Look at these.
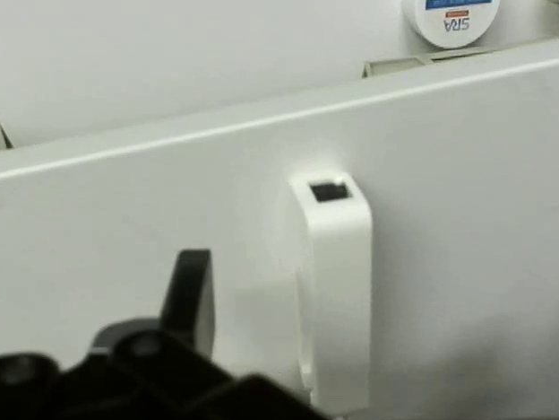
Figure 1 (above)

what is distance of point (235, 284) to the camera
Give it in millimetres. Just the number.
203
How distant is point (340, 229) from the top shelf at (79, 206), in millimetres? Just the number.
70
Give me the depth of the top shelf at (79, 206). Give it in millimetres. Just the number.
179
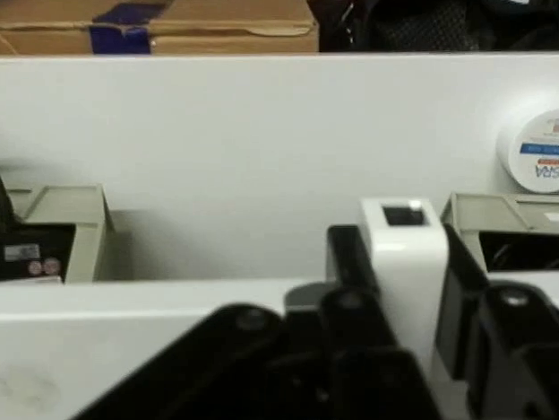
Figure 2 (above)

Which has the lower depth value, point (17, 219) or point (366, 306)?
point (366, 306)
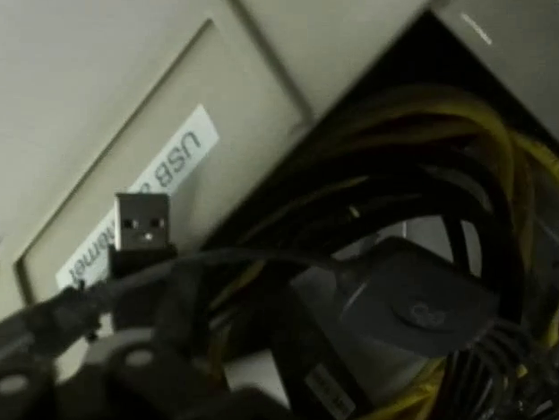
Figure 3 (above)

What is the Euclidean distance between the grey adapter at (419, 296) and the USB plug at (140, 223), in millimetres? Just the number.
85
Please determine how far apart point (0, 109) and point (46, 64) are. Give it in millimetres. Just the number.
23
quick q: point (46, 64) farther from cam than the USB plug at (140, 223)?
Yes.
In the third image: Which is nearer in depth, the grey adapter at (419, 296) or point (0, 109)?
grey adapter at (419, 296)
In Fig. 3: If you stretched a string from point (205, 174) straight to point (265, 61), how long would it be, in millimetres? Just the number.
34
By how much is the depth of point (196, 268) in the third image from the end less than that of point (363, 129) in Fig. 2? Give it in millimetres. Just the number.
369
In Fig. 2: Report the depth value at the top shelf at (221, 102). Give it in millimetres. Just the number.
506
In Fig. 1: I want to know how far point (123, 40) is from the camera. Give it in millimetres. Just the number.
490
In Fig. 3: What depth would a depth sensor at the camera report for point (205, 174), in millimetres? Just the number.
183
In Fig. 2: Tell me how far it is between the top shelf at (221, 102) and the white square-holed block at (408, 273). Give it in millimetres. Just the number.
376
